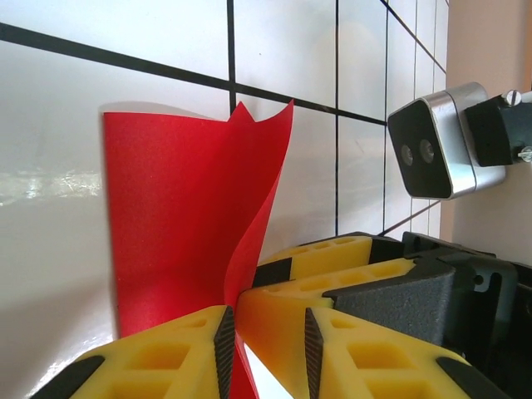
Prompt: which direction should the robot hand go, and how much, to face the paper @ column 175, row 207 straight on
Give it in cm. Use a full sentence.
Response: The sideways and vertical offset from the gripper's axis to the paper @ column 175, row 207 is 3.3 centimetres to the left and 1.8 centimetres up.

Prompt: How far in front of the tool tip does the paper @ column 175, row 207 sit along the tool axis, ignoring sideways offset, in cm? Use a full sentence.
Response: Counting only the direction the gripper points, the paper @ column 175, row 207 is ahead of the jaw tips by 3.6 centimetres.

